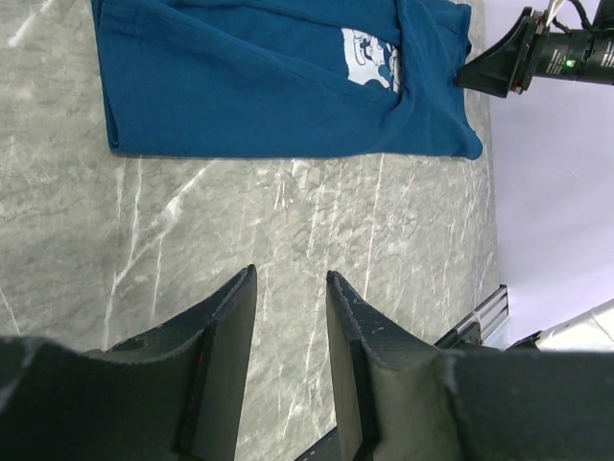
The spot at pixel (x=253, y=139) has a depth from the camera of 32 cm.
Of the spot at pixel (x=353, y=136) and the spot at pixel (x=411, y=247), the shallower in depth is the spot at pixel (x=353, y=136).
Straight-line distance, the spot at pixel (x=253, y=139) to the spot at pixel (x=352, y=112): 14 cm.
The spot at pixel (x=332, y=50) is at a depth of 40 cm.
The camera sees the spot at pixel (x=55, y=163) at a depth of 22 cm.
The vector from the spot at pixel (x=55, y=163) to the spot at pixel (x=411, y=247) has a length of 43 cm.
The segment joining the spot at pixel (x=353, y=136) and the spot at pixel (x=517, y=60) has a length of 28 cm.
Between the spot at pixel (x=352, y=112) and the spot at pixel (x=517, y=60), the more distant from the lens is the spot at pixel (x=517, y=60).
